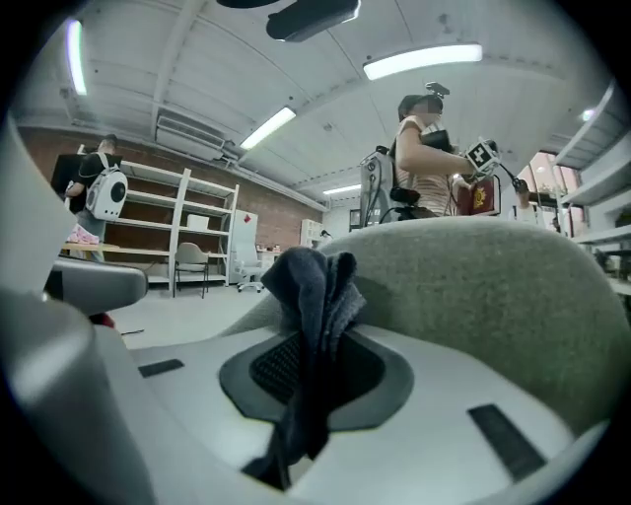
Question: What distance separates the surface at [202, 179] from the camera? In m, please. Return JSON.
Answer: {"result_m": 2.54}

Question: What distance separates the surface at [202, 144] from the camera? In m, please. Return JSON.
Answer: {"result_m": 1.99}

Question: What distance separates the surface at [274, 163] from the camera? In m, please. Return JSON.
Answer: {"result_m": 3.33}

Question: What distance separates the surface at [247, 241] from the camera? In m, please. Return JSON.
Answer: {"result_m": 2.95}

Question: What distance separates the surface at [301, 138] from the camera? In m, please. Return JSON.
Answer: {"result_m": 2.48}

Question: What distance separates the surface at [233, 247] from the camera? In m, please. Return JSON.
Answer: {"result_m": 2.70}

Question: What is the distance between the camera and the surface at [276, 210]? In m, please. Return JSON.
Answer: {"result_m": 4.30}

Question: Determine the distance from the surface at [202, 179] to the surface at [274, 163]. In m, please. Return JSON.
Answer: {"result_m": 1.71}

